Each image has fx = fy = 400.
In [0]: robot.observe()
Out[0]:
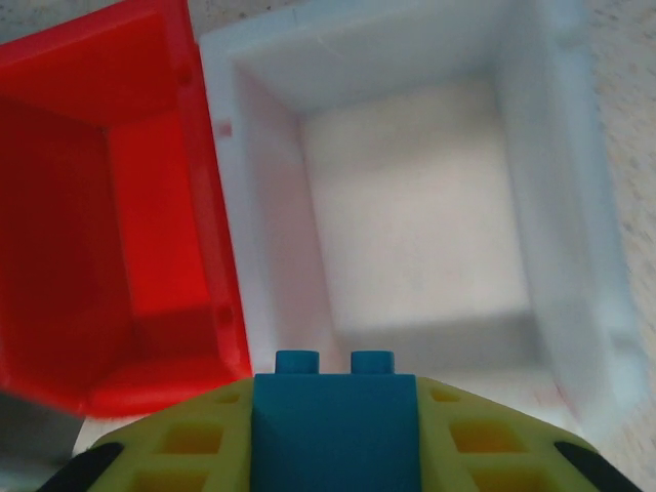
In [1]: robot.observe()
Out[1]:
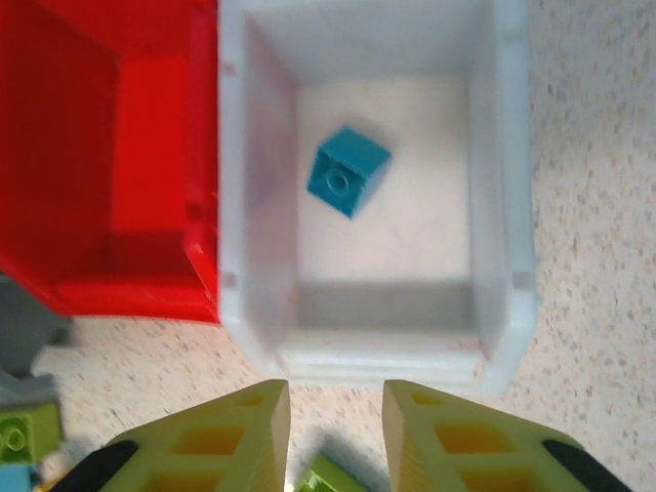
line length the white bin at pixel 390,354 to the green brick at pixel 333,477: 0.086 m
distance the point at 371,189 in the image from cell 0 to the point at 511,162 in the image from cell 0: 0.067 m
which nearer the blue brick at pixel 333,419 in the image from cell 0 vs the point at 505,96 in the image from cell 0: the blue brick at pixel 333,419 in the image from cell 0
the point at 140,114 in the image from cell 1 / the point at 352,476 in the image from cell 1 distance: 0.258 m
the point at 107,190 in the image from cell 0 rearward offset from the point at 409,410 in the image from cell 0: 0.168 m
